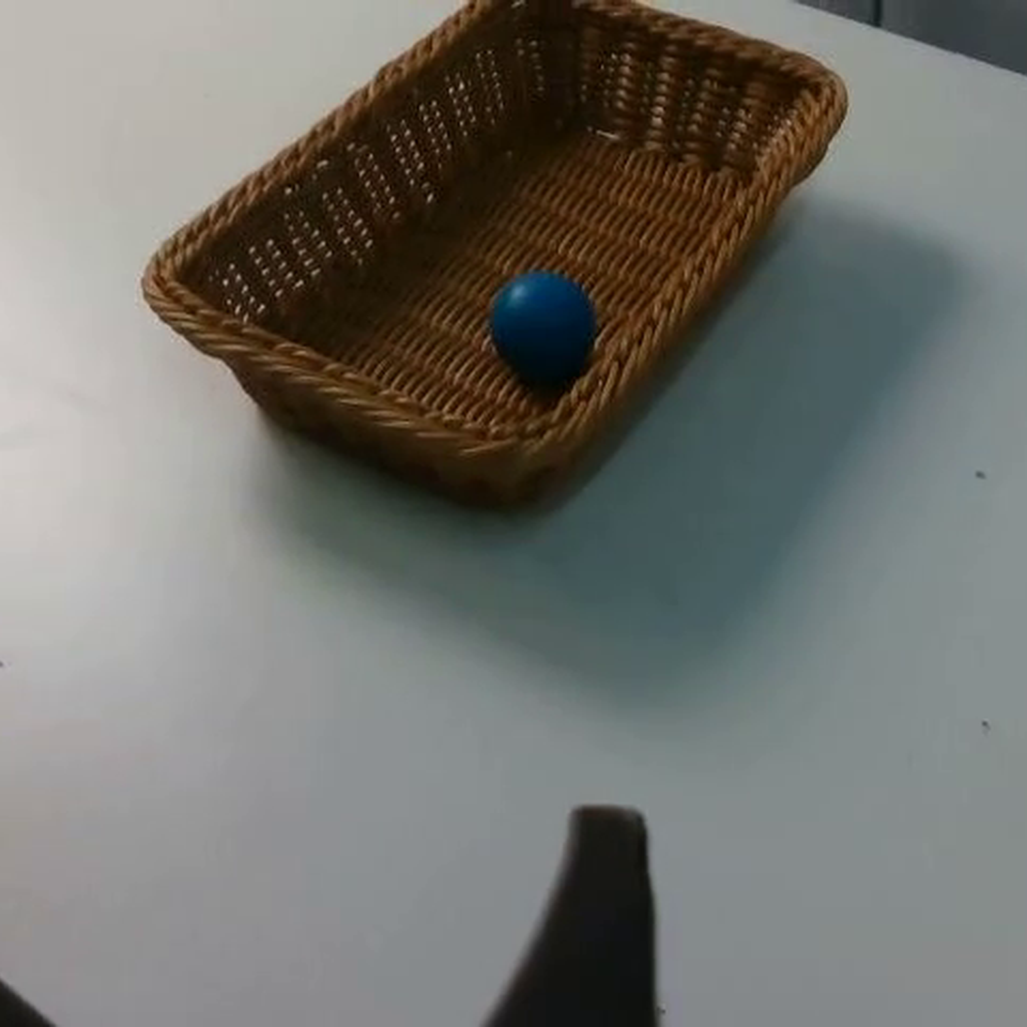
[request] Quick check: how far is the basket located at (x=322, y=386) from the ball located at (x=542, y=326)?
[reply] 10.2 centimeters
[request] Give me the width of the ball, please.
[reply] 4.4 centimeters
[request] What's the z-distance of the ball from the camera?
[reply] 53.5 centimeters
[request] I want to know how far the basket is from the camera.
[reply] 48.2 centimeters
